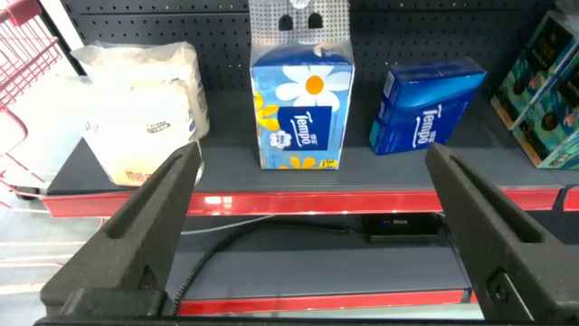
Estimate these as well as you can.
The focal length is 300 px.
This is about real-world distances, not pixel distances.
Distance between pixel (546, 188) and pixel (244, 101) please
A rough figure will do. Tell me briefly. roughly 587 mm
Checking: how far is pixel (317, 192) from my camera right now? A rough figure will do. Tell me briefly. About 494 mm.
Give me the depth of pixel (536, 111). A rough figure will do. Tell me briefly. Its depth is about 543 mm.
